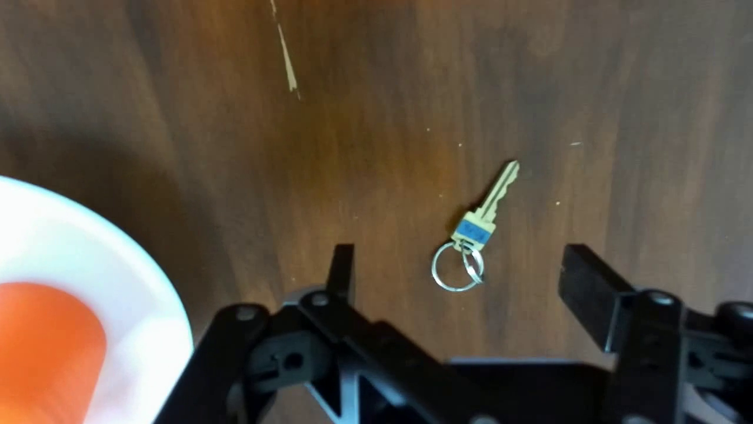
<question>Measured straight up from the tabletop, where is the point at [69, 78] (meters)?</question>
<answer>0.000m</answer>
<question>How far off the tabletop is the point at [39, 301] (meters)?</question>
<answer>0.017m</answer>
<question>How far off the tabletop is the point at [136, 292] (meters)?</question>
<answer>0.017m</answer>
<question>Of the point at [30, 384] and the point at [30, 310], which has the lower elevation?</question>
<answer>the point at [30, 310]</answer>
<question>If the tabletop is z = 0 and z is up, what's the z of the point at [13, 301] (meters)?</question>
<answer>0.020m</answer>
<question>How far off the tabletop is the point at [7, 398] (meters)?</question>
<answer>0.065m</answer>
